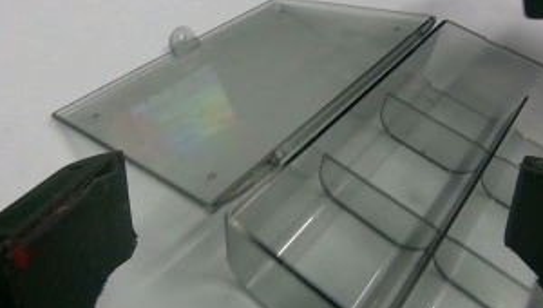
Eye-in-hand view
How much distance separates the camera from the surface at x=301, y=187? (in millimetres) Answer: 188 millimetres
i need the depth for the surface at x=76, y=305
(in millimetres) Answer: 70 millimetres
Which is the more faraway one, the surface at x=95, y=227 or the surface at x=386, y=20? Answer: the surface at x=386, y=20
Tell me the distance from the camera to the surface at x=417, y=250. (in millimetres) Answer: 175 millimetres
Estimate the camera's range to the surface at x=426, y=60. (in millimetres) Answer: 239 millimetres
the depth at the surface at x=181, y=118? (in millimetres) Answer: 218 millimetres
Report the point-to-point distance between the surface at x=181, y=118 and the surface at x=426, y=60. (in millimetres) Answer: 151 millimetres
